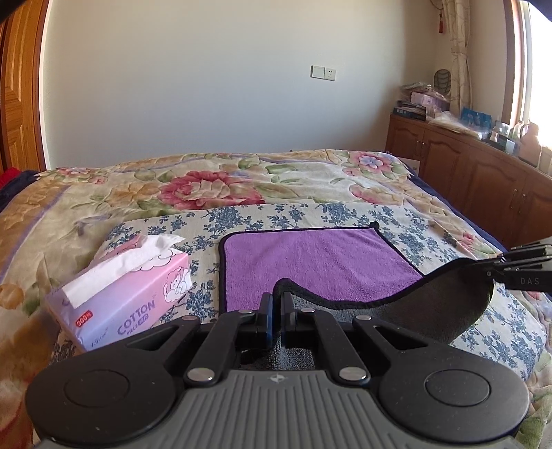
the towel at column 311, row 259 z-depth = 36.6 centimeters.
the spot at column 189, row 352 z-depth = 7.7 centimeters.
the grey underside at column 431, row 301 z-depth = 21.1 centimeters.
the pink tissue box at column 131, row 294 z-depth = 20.5 centimeters.
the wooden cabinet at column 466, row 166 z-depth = 107.6 centimeters.
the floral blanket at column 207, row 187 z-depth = 65.2 centimeters.
